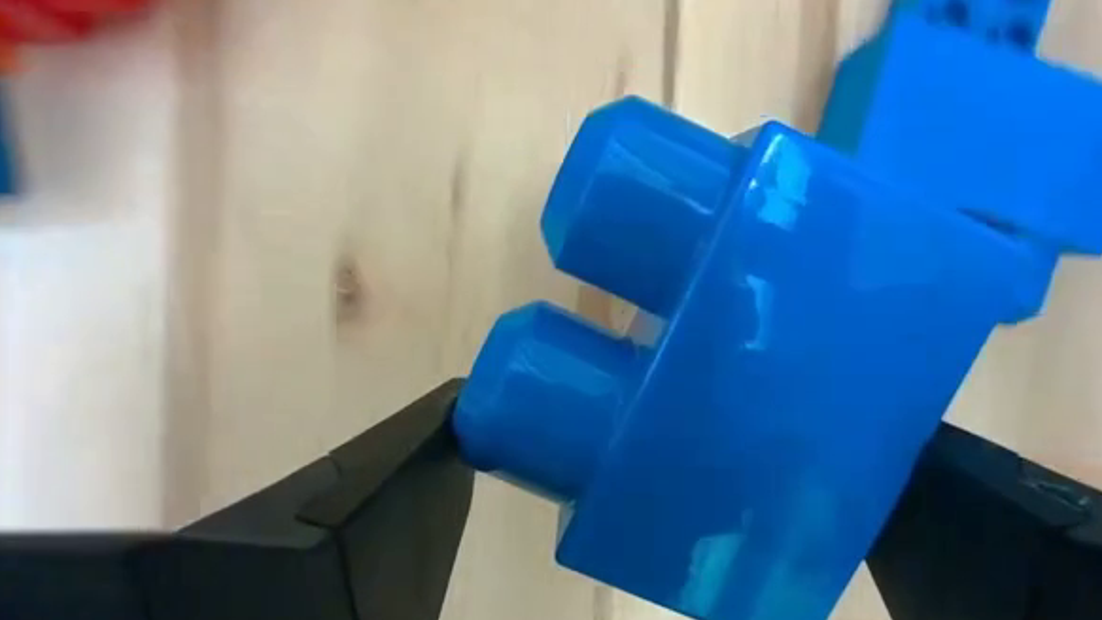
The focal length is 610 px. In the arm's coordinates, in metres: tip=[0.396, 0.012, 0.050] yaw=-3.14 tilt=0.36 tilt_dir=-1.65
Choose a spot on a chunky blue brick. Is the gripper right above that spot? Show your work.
Chunky blue brick: at (783, 367)
Going straight down, the gripper lands at: (655, 403)
Gap right in the image: about 0.012 m
Gap up in the image: about 0.011 m
Image right, in the arm's axes = (cos(yaw), sin(yaw)) = (cos(-3.14), sin(-3.14)) = (-1.000, -0.002)
Image up, in the arm's axes = (-sin(yaw), cos(yaw)) = (0.002, -1.000)
Move = gap right * image right + gap up * image up = 0.012 * (-1.000, -0.002) + 0.011 * (0.002, -1.000) = (-0.012, -0.011) m
Goal = tip + move = (0.396, 0.012) + (-0.012, -0.011) = (0.384, 0.001) m
Distance to move = sqrt((-0.012)^2 + (-0.011)^2) = 0.016 m
Lined up (within 0.02 m)? 0.016 < 0.02, so yes
